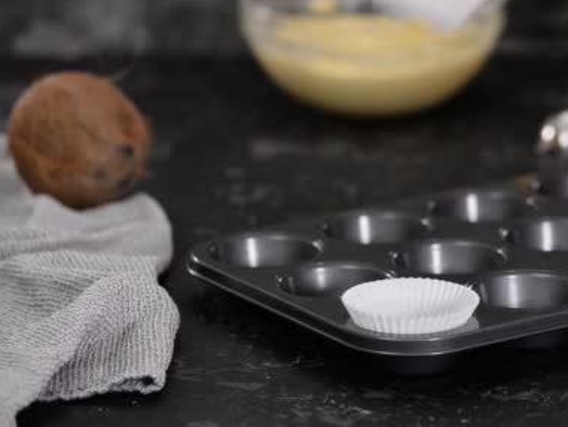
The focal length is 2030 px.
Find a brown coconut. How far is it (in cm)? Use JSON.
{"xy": [78, 139], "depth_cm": 126.8}
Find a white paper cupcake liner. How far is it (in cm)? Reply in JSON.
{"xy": [409, 305], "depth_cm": 108.0}
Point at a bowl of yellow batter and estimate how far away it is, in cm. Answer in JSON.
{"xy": [357, 43], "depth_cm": 149.2}
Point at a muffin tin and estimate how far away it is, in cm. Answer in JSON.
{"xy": [515, 261], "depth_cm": 114.8}
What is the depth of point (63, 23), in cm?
174.2
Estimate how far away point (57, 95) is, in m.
1.268
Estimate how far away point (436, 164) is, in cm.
144.3
